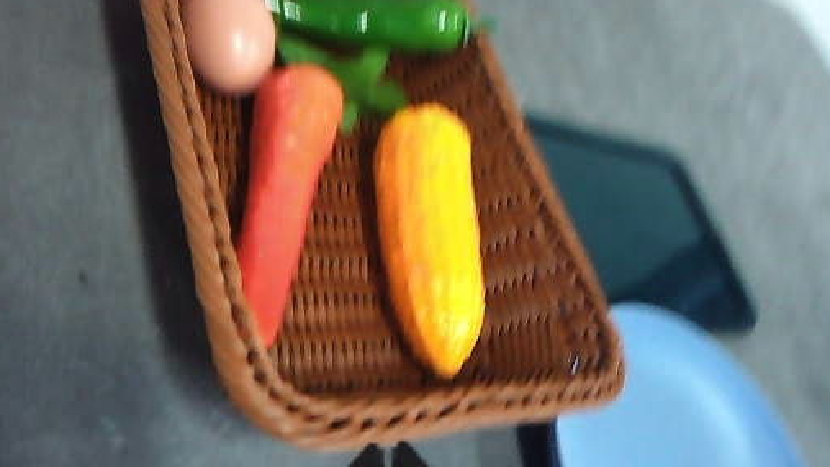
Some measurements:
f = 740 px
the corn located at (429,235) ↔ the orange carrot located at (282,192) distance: 67 mm
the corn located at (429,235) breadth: 46 mm
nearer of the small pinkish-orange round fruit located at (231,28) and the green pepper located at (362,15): the small pinkish-orange round fruit
